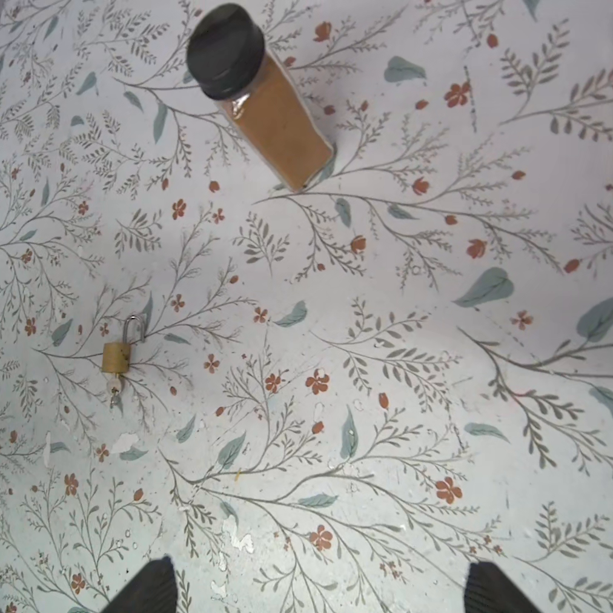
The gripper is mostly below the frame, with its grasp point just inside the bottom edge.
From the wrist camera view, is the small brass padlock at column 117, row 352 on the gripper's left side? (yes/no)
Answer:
Yes
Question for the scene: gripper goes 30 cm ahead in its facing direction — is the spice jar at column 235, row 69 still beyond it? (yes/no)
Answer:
No
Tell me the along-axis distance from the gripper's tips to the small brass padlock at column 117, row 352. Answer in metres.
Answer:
0.253 m
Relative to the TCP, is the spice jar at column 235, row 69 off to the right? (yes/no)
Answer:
No
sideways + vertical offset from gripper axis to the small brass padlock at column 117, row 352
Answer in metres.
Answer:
0.172 m to the left / 0.068 m down
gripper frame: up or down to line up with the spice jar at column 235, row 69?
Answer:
Up
